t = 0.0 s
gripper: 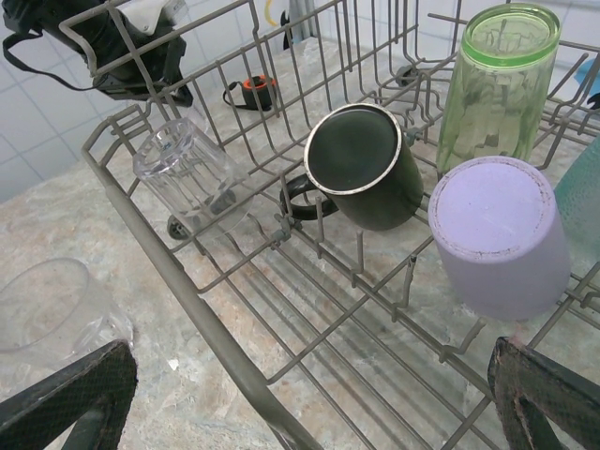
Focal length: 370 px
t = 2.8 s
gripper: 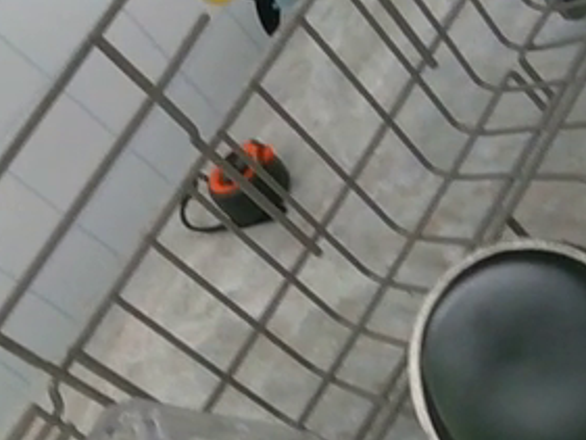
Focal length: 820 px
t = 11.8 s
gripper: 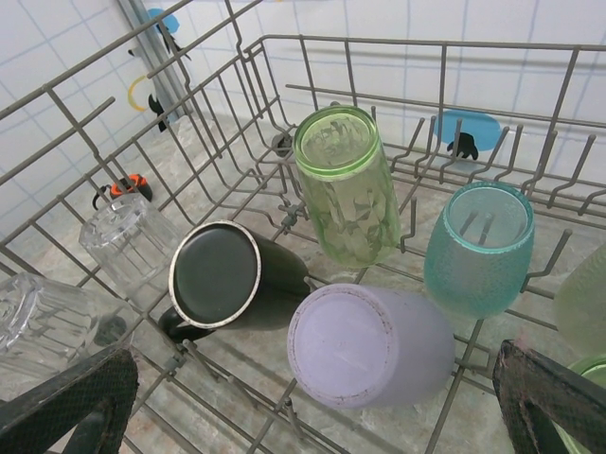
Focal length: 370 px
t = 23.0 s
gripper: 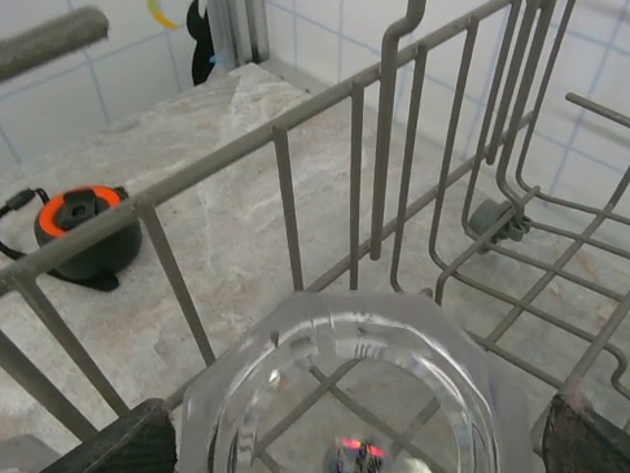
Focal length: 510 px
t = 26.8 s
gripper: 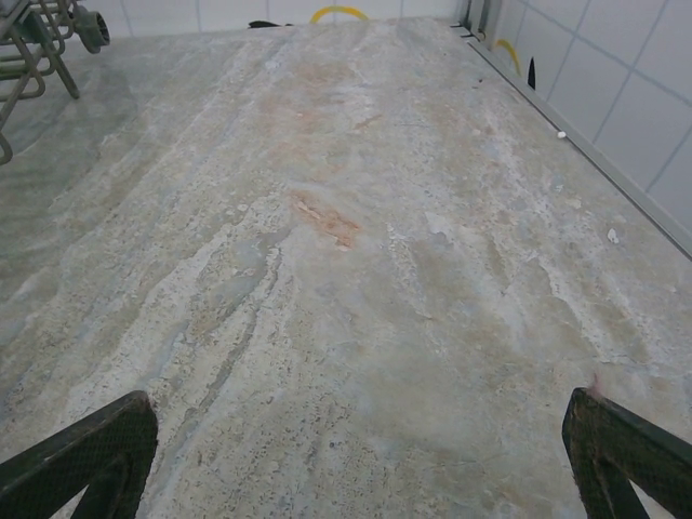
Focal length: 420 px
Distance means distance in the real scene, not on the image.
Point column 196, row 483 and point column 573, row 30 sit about 0.44 m from each other.
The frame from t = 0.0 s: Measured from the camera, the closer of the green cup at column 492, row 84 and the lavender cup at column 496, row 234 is the lavender cup.
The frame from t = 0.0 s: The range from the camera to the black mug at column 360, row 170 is 0.28 m.
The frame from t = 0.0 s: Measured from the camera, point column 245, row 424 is 0.28 m away.
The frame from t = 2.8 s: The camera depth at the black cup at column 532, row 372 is 0.25 m.
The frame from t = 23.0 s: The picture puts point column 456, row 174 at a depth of 0.24 m.
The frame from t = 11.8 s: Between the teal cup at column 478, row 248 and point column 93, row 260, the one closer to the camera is the teal cup at column 478, row 248.
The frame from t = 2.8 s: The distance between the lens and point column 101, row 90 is 0.70 m.
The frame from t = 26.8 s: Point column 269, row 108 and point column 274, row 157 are 0.06 m apart.
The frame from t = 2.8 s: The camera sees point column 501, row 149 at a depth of 0.49 m.
